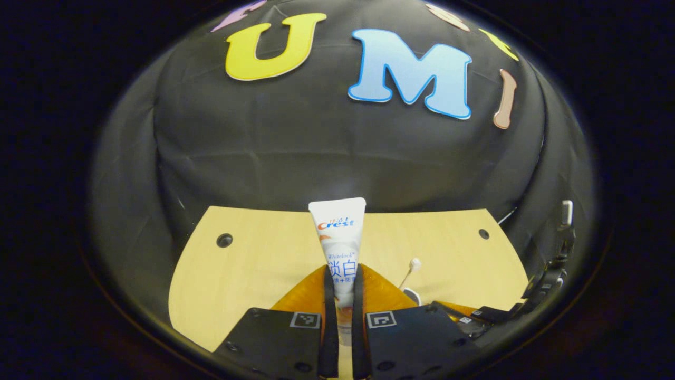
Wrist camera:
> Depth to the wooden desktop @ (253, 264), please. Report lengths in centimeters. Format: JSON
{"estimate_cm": 38.1}
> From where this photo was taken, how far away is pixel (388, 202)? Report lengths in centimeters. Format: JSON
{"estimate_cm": 63.3}
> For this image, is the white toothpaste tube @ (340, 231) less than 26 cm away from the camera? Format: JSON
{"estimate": true}
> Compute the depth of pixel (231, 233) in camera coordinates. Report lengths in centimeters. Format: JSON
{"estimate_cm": 45.7}
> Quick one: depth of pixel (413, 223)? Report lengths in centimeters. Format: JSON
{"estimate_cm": 53.4}
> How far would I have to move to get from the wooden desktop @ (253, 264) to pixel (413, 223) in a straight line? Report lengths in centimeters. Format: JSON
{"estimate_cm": 52.2}
